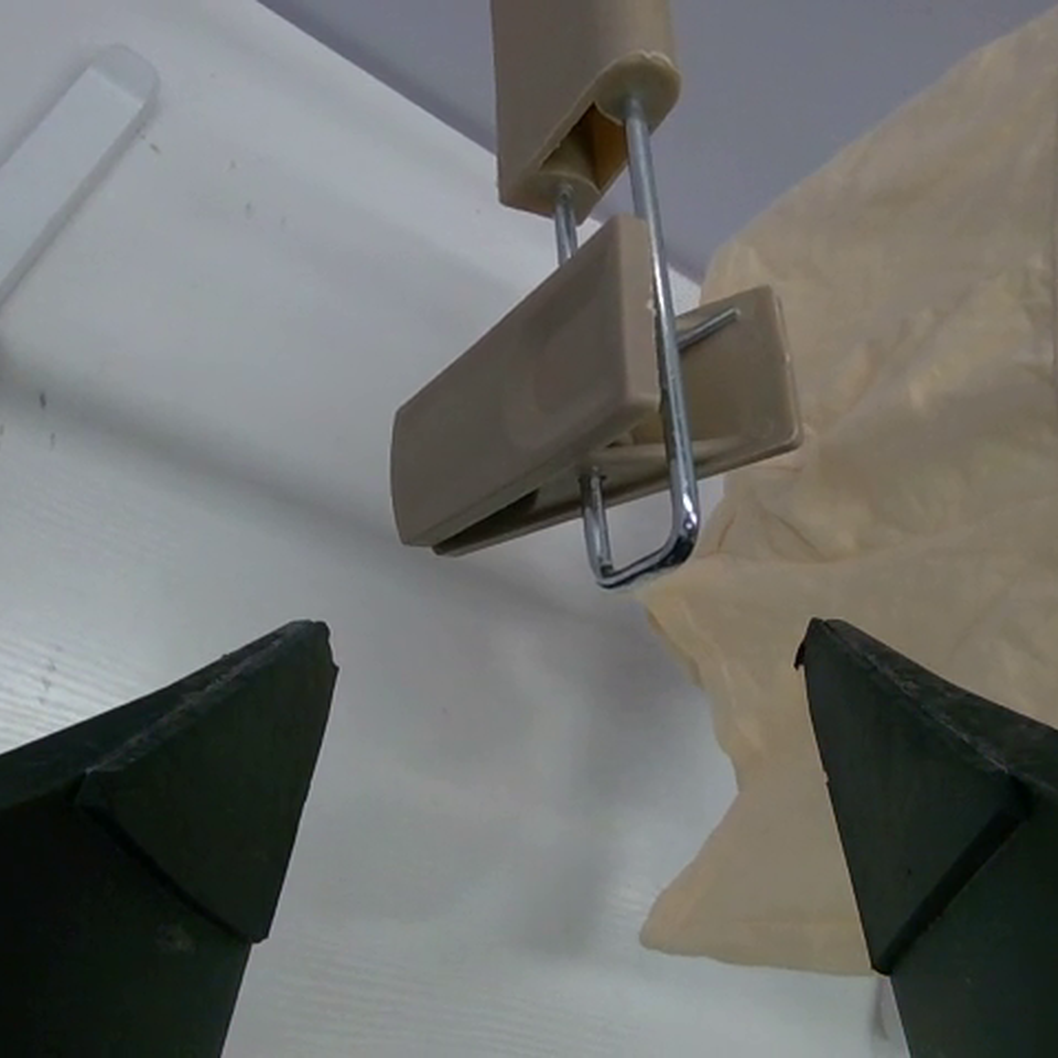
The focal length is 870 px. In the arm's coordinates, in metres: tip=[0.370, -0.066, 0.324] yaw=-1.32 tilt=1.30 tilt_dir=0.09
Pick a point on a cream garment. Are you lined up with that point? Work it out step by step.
Cream garment: at (915, 523)
Spot straight below the gripper: (258, 788)
Offset right in the picture ≈ 0.151 m
Offset up in the picture ≈ 0.068 m
Picture right, in the arm's axes = (cos(yaw), sin(yaw)) = (cos(-1.32), sin(-1.32)) = (0.248, -0.969)
Picture up, in the arm's axes = (-sin(yaw), cos(yaw)) = (0.969, 0.248)
Move = offset right × picture right + offset up × picture up = 0.151 × (0.248, -0.969) + 0.068 × (0.969, 0.248) = (0.103, -0.129) m
Goal = tip + move = (0.370, -0.066) + (0.103, -0.129) = (0.473, -0.195) m
Distance to move = √(0.103² + (-0.129)²) = 0.165 m
Lined up (within 0.02 m)? 0.165 ≥ 0.02, so no
